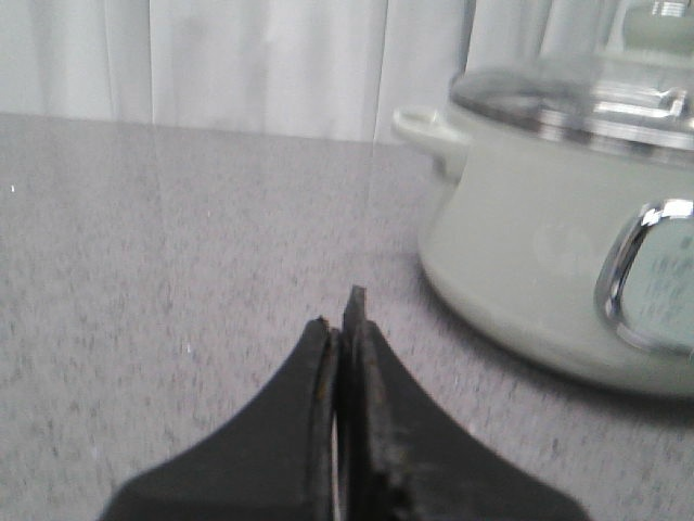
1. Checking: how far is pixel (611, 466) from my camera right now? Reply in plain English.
From where the picture was taken, pixel (611, 466) is about 252 mm away.
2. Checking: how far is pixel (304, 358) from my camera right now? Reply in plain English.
From where the picture was taken, pixel (304, 358) is about 102 mm away.
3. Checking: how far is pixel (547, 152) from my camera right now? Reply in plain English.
From where the picture was taken, pixel (547, 152) is about 264 mm away.
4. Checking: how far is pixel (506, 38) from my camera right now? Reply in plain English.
From where the picture was taken, pixel (506, 38) is about 732 mm away.
